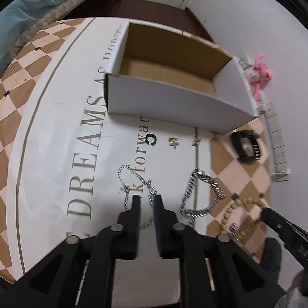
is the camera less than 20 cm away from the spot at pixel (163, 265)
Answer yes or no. yes
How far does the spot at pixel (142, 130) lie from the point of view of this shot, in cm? Depth: 17.7 cm.
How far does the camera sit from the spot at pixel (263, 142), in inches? 9.8 in from the camera.
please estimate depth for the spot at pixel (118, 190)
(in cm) 15.2 cm or so.
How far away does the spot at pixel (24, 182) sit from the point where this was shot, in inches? That's 4.7 in.
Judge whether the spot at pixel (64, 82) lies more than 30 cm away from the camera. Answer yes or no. no
